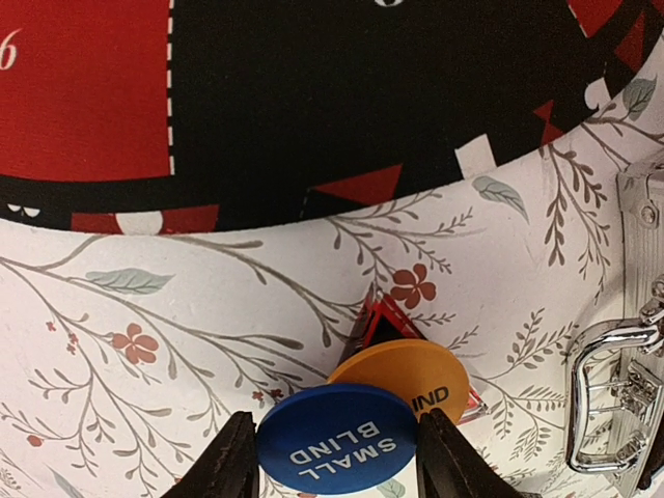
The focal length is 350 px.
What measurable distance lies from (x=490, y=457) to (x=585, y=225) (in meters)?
0.108

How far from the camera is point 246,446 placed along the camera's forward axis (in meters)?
0.073

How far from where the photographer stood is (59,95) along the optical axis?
7.2 cm

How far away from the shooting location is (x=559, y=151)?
97mm

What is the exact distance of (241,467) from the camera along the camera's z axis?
65mm

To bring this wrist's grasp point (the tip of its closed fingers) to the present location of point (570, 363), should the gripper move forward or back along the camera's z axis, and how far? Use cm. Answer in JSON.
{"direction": "forward", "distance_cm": 2.2}

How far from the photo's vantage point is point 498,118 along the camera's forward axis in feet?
0.293

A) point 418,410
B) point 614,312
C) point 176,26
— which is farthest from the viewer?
point 614,312

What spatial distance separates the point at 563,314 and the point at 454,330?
4.9 centimetres

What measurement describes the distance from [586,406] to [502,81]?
137 millimetres

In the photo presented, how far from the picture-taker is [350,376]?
0.301 feet

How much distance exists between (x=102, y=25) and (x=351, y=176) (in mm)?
83

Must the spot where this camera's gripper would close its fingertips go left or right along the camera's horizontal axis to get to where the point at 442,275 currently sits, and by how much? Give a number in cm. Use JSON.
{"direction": "right", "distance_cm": 3.1}

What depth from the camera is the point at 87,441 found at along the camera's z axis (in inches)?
4.09

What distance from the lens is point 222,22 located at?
74 mm

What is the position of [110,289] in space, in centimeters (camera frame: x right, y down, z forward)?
(-6.7, 1.3, 9.1)

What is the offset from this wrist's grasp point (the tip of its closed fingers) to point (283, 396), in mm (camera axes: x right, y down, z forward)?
(-18, -4, 13)

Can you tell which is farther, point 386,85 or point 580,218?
point 580,218

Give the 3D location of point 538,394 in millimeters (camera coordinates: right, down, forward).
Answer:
(87, 62, 123)

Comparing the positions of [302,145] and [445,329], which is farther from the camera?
[445,329]

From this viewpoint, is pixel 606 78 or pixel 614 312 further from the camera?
pixel 614 312

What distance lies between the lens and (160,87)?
0.252 feet

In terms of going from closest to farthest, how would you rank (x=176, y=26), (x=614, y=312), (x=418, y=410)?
(x=176, y=26) → (x=418, y=410) → (x=614, y=312)

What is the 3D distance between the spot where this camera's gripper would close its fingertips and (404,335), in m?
0.033

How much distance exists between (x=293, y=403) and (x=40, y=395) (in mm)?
108

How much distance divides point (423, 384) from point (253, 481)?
0.179 feet

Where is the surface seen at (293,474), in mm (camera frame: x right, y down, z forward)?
(-12, 65, 87)
